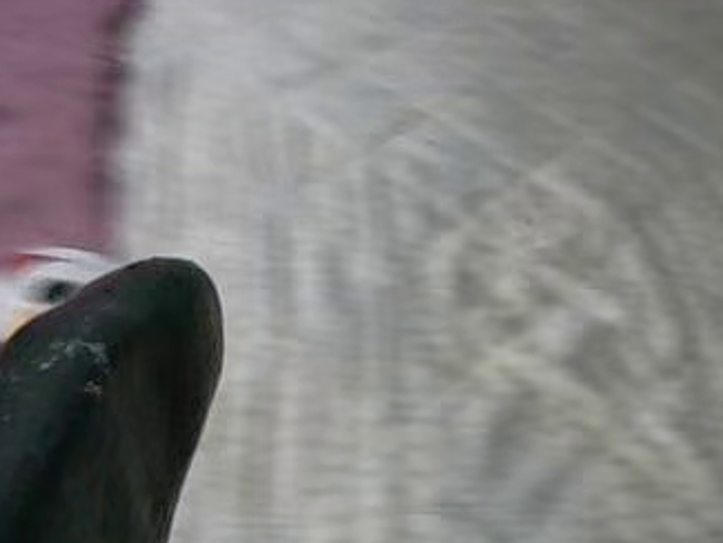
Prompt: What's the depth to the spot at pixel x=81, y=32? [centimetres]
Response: 69.1 centimetres

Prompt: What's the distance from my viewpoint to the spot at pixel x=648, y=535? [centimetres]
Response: 48.6 centimetres

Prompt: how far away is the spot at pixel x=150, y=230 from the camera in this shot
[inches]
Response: 23.1 inches

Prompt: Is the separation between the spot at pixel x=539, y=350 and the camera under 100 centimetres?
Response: yes

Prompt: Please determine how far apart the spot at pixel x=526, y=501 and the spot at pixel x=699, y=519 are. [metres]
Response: 0.103 metres

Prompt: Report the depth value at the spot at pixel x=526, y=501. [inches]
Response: 19.3 inches

